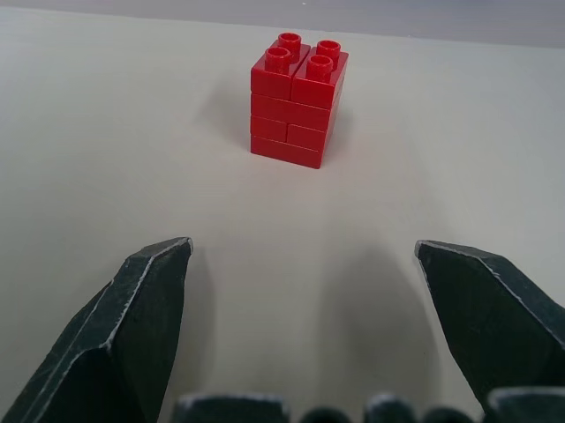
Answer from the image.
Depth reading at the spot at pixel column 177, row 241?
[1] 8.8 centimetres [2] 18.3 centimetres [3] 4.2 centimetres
[1] 8.8 centimetres
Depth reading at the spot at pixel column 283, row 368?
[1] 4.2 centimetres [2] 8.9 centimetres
[2] 8.9 centimetres
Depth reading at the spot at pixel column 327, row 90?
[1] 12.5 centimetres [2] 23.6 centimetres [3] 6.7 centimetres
[1] 12.5 centimetres
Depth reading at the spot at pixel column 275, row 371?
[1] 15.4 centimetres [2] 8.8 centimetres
[2] 8.8 centimetres
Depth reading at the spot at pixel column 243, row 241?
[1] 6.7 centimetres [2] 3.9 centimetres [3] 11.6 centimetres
[3] 11.6 centimetres
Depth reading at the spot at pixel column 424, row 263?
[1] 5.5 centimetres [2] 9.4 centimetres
[2] 9.4 centimetres
